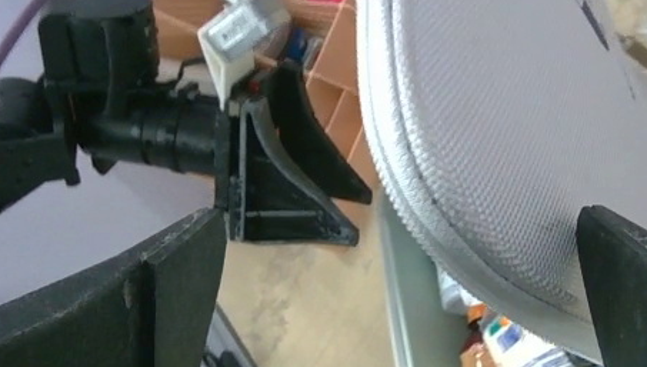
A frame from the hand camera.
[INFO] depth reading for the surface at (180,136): 42.1 cm
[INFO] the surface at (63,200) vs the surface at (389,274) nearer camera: the surface at (389,274)
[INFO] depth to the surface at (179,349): 12.5 cm
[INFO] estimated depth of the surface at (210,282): 14.3 cm
